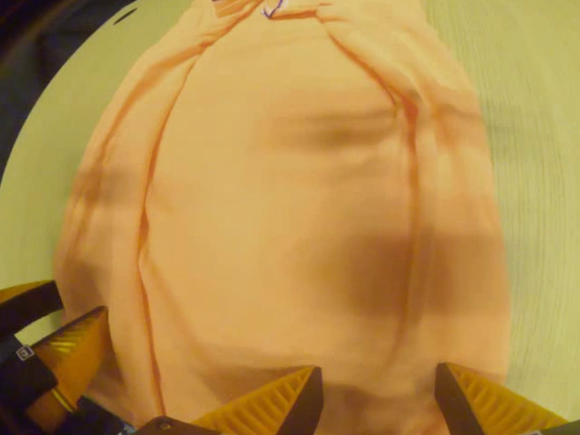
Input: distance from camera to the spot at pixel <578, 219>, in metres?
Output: 0.087m
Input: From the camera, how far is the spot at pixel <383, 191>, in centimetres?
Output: 11.5cm
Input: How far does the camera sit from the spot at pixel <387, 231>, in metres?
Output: 0.112m
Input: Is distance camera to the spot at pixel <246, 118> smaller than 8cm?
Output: Nope
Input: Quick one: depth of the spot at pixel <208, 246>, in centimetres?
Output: 13.2cm
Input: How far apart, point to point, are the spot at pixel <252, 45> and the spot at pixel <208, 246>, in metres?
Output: 0.134m
